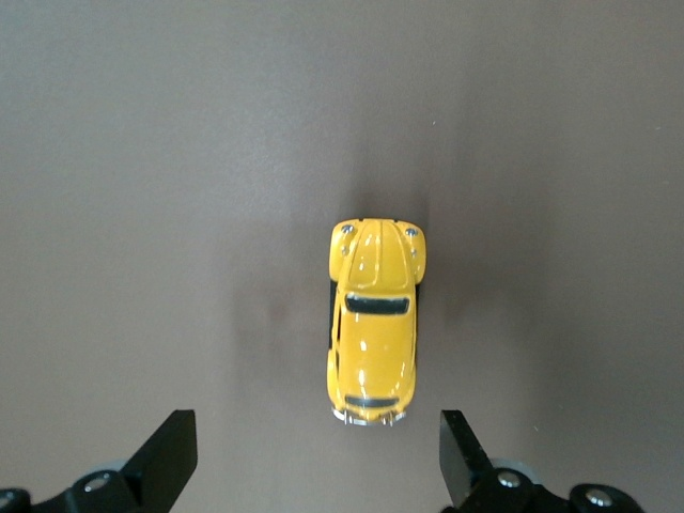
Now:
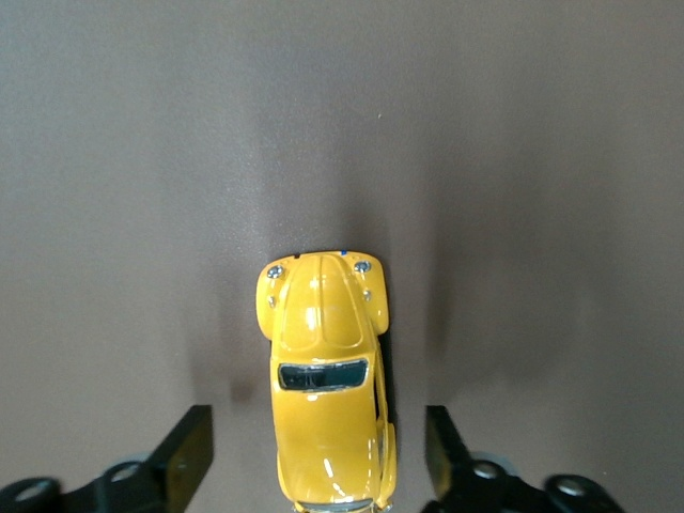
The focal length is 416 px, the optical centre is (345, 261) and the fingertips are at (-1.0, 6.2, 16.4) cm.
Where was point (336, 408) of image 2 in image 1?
[384, 329]
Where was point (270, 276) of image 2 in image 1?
[343, 231]
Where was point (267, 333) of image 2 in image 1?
[335, 272]
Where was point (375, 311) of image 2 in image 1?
[416, 266]
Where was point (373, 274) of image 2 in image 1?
[418, 238]
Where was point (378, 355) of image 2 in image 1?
[414, 296]
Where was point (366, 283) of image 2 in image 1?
[412, 244]
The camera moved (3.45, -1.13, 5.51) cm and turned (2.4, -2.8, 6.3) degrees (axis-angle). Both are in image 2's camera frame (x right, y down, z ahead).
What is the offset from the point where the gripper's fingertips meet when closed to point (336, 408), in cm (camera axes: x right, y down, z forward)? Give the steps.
Match in image 1: (384, 329)
Lens distortion: small
Without the rotation = (384, 329) rotated by (-2.4, 2.8, -6.3) degrees = (413, 342)
Disparity in x = 413 − 336 = 77 px
Pixels from centre = 413 − 345 = 68 px
Depth = (focal length × move right − pixels from centre × move ahead) / disparity = (416 × 3.45 − 68 × 5.51) / 77 = (1435.2 − 374.68) / 77 = 1060.52 / 77 = 13.8 cm
Right of the camera = (x − centre x) × depth / focal length = (336 − 345) × 13.8 / 416 = -0.3 cm
Down from the camera = (y − centre y) × depth / focal length = (408 − 261) × 13.8 / 416 = 4.9 cm
From the fingertips = (right, down, depth) − fingertips = (-0.3, 4.9, 13.8) − (-1.0, 6.2, 16.4) = (0.7, -1.3, -2.6) cm
Would the fingertips close on that exact spot? maybe
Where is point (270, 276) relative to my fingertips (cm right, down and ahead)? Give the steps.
Match in image 1: (343, 231)
Lens distortion: small
Without the rotation = (343, 231) rotated by (-2.4, 2.8, -6.3) degrees = (361, 248)
Disparity in x = 361 − 270 = 91 px
Pixels from centre = 361 − 345 = 16 px
Depth = (focal length × move right − pixels from centre × move ahead) / disparity = (416 × 3.45 − 16 × 5.51) / 91 = (1435.2 − 88.16) / 91 = 1347.04 / 91 = 14.8 cm
Right of the camera = (x − centre x) × depth / focal length = (270 − 345) × 14.8 / 416 = -2.7 cm
Down from the camera = (y − centre y) × depth / focal length = (276 − 261) × 14.8 / 416 = 0.5 cm
From the fingertips = (right, down, depth) − fingertips = (-2.7, 0.5, 14.8) − (-1.0, 6.2, 16.4) = (-1.7, -5.7, -1.6) cm
Would the fingertips close on that exact spot? no
